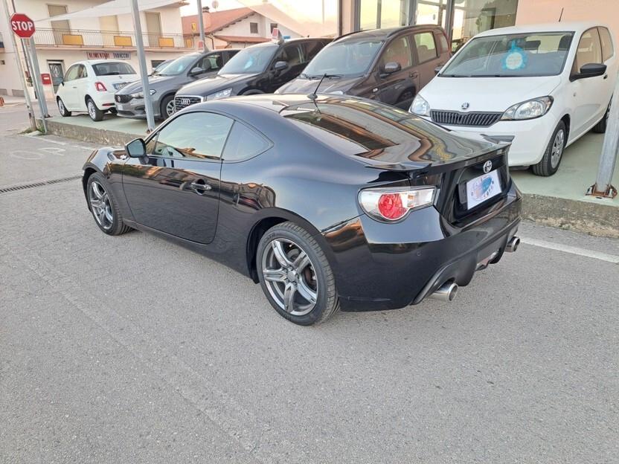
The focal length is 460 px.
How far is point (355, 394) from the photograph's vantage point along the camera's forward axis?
2424 mm

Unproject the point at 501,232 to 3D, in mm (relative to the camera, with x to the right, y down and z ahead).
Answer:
(1223, 2, 2914)

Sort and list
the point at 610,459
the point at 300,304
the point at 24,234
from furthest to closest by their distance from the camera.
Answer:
the point at 24,234, the point at 300,304, the point at 610,459

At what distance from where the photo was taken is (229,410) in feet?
7.71

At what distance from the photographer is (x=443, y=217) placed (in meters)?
2.54

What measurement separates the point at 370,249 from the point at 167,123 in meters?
2.37

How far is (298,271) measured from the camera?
9.63 feet

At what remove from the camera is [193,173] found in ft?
11.3

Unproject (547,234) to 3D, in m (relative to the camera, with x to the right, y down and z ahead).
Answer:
(2.30, 0.03, 4.41)

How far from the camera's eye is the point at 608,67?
660 centimetres

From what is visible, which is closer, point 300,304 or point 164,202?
point 300,304

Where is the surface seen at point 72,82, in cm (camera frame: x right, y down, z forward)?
(-700, -441, 1353)

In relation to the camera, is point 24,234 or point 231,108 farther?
point 24,234

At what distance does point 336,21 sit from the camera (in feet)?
43.9

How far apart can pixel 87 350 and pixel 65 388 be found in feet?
1.18

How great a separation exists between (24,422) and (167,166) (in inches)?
81.2

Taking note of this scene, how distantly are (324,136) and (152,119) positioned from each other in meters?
7.30

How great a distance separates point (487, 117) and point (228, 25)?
153 feet

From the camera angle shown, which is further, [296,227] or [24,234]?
[24,234]

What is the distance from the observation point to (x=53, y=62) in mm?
34250

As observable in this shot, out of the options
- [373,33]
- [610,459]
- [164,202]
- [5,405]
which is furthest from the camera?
[373,33]

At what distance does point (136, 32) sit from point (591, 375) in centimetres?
893

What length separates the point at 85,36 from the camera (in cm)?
3516
